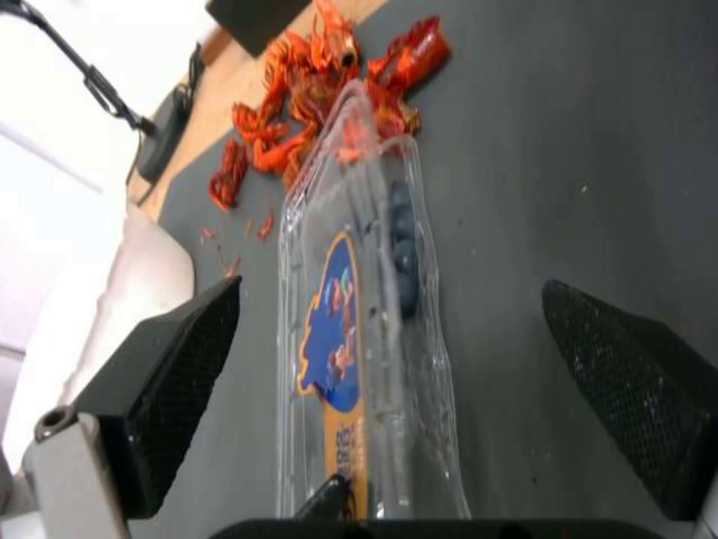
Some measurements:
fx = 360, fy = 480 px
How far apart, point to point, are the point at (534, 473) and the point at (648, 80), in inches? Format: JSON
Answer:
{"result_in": 5.6}
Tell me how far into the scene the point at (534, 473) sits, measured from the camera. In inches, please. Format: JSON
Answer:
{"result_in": 5.8}
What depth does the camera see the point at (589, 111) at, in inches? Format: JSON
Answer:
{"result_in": 7.0}
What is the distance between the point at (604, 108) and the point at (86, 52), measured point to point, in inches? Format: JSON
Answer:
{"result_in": 37.7}
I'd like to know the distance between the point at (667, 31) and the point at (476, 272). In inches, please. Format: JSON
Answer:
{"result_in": 4.6}
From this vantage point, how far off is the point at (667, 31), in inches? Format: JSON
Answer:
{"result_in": 6.5}
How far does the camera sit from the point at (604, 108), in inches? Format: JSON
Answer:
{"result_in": 6.8}
